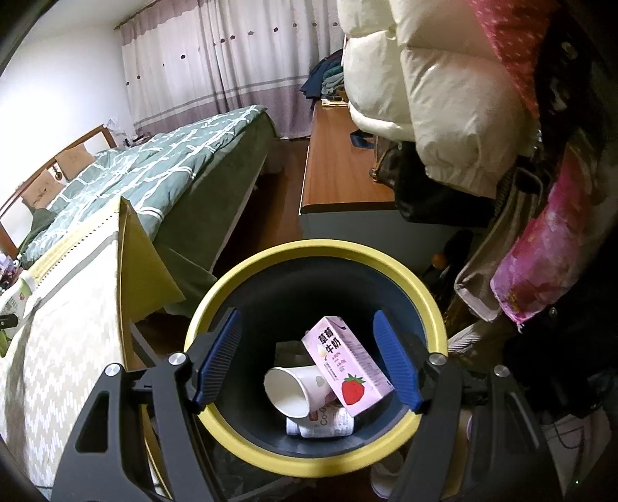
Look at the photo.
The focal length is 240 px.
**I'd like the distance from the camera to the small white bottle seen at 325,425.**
~237 millimeters

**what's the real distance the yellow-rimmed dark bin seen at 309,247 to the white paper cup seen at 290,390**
~178 millimeters

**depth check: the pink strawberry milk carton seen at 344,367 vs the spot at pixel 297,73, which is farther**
the spot at pixel 297,73

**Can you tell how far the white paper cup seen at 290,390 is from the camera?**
~256 millimeters

